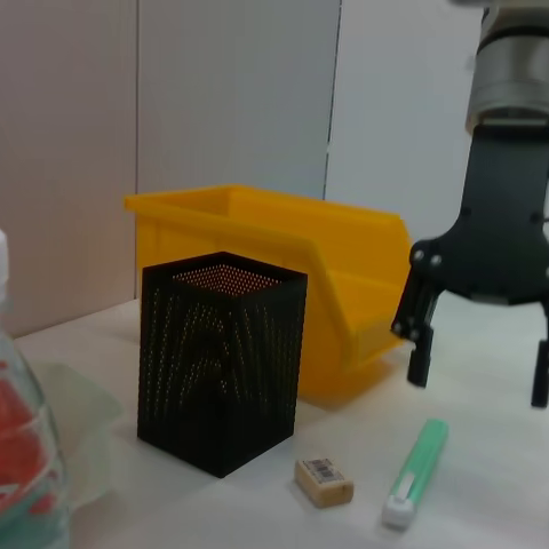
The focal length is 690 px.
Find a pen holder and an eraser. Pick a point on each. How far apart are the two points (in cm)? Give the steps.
Pen holder: at (221, 359), depth: about 38.3 cm
Eraser: at (325, 480), depth: about 38.5 cm
Gap across the image: about 8.8 cm
Depth gap = 38.5 - 38.3 = 0.2 cm
Straight-line distance = sqrt(gap across the image^2 + depth gap^2) = sqrt(8.8^2 + 0.2^2) = 8.8 cm
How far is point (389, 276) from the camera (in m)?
0.591
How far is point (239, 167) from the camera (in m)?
0.815
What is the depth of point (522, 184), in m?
0.357
